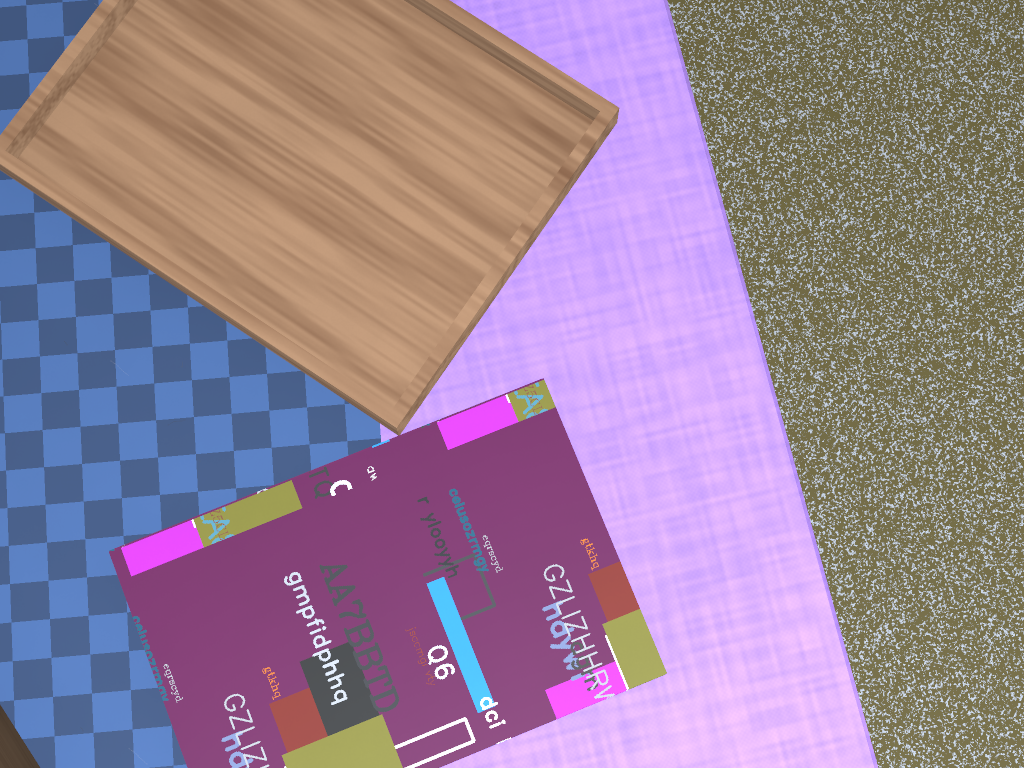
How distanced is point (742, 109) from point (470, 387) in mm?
965

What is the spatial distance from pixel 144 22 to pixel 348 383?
0.20 meters

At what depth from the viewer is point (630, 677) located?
825 mm

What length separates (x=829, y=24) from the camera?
1.78m

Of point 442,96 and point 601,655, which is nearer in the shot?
point 601,655

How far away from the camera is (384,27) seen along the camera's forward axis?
89.1cm

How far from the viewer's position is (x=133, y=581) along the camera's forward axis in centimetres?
83.3

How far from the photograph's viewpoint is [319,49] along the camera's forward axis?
2.916 ft

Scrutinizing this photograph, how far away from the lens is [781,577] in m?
0.84

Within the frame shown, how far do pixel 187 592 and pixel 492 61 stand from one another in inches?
10.77

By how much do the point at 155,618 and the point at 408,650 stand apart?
0.11 meters

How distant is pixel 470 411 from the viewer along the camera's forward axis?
84.8 cm

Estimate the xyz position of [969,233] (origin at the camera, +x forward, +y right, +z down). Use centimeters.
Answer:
(174.0, 40.7, -13.4)

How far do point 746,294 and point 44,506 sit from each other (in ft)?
1.05

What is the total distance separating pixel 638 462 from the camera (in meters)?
0.85

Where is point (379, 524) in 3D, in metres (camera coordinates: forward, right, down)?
(0.838, -0.057, 0.060)

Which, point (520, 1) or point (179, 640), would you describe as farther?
point (520, 1)

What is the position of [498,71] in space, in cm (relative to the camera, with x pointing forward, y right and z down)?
(88.6, -0.6, -14.1)

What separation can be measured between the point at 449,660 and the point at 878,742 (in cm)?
90.7

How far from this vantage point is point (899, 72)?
69.73 inches
